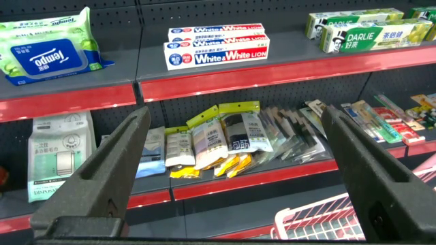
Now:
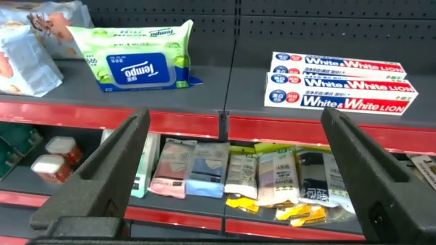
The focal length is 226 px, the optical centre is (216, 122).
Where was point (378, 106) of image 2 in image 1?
[249, 54]
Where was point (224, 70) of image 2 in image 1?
[133, 51]
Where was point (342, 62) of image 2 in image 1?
[221, 28]
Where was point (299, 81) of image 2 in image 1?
[188, 44]
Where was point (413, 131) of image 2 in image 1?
[274, 67]
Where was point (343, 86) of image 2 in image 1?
[221, 42]
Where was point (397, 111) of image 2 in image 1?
[263, 56]
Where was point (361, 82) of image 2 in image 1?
[233, 38]
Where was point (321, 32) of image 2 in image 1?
[212, 12]
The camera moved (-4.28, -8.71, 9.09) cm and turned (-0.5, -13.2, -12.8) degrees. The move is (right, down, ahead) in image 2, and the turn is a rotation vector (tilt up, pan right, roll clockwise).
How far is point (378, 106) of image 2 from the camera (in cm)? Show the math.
Match in image 1: (249, 54)
Lens distortion: small
Corrected for the turn = (249, 54) rotated by (0.5, 13.2, 12.8) degrees = (321, 63)
Disparity in x = 321 - 378 = -57 px
Pixels from centre = 321 - 216 = 105 px
Depth = (focal length · move right - pixels from centre · move ahead) / disparity = (226 · (-4.28) - 105 · 9.09) / (-57) = (-967.28 - 954.45) / (-57) = -1921.73 / (-57) = 33.7 cm
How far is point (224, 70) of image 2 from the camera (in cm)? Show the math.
Match in image 1: (133, 51)
Lens distortion: small
Corrected for the turn = (133, 51) rotated by (0.5, 13.2, 12.8) degrees = (205, 42)
Disparity in y = 42 - 70 = -28 px
Pixels from centre = 42 - 122 = -80 px
Depth = (focal length · move down - pixels from centre · move ahead) / disparity = (226 · (-8.71) - (-80) · 9.09) / (-28) = (-1968.46 - (-727.2)) / (-28) = -1241.26 / (-28) = 44.3 cm
